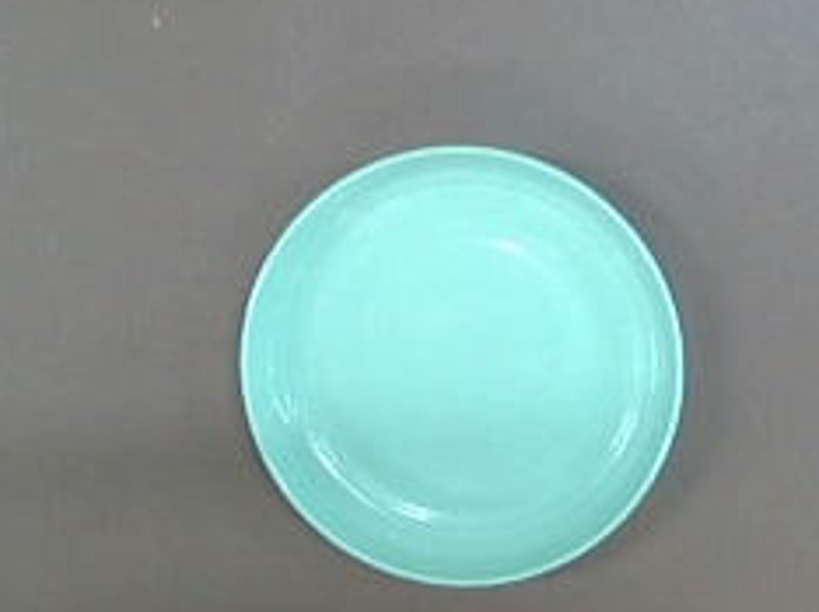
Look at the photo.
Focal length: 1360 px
Question: From this photo, how wide is the green plate?
Answer: 19.6 centimetres

Question: Tell me how far into the scene the green plate sits, measured from the camera.
Answer: 62.4 centimetres

